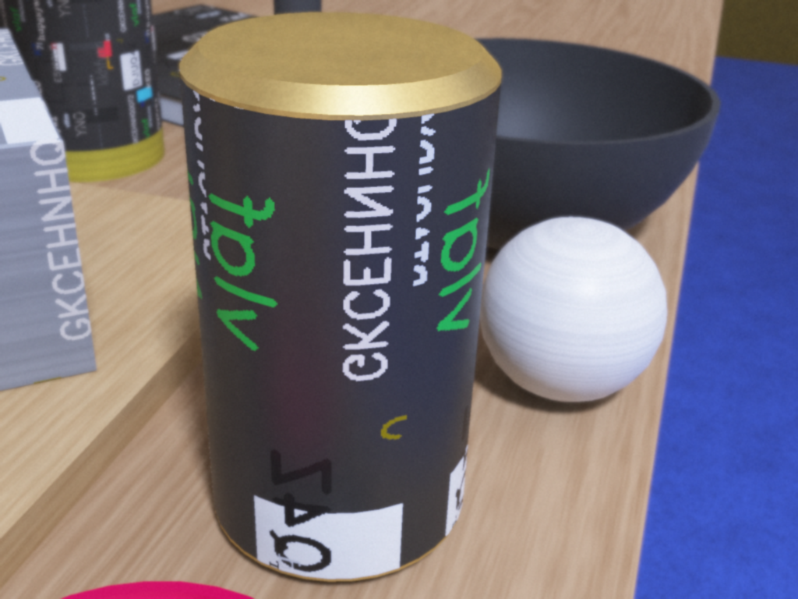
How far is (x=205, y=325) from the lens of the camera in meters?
0.205

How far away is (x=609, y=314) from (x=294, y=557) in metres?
0.109

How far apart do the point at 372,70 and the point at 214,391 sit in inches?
3.24

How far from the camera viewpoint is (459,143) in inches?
6.95

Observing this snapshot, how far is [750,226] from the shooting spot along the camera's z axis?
85.19 inches

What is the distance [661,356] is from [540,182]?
73mm

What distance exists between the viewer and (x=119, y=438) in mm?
262

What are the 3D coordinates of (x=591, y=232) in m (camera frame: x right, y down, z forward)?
(0.056, -0.020, 0.271)

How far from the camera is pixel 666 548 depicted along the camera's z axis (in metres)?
1.243

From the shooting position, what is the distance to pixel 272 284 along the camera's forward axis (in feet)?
0.599

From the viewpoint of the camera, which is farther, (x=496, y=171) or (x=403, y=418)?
(x=496, y=171)

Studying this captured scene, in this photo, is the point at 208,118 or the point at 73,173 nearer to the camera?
the point at 208,118

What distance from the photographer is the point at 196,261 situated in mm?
201

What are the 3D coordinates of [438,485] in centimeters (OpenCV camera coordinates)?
(0.9, 4.4, 21.9)

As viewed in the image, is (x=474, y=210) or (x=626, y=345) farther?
(x=626, y=345)

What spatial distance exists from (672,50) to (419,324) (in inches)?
22.26

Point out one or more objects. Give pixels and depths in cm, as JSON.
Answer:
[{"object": "can", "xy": [339, 279], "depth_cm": 18.0}]

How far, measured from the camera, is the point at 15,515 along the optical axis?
0.222 m
